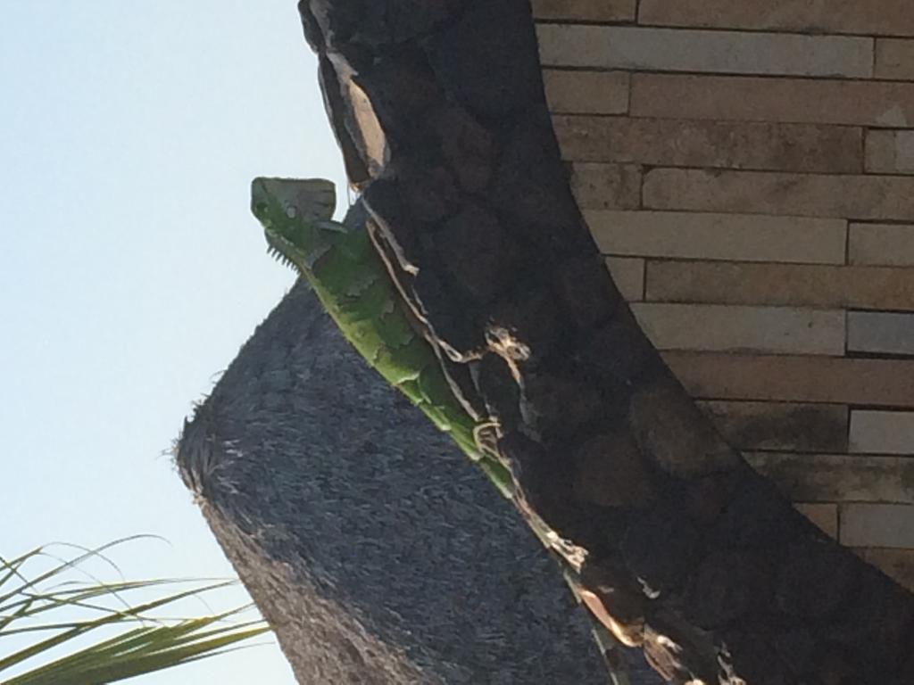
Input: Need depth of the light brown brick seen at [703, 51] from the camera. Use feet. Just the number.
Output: 7.3
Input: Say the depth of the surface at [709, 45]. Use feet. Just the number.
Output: 7.3
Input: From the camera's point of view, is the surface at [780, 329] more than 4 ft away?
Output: yes
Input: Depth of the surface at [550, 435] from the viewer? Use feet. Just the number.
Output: 7.2
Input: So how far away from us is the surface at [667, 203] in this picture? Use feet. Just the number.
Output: 7.3
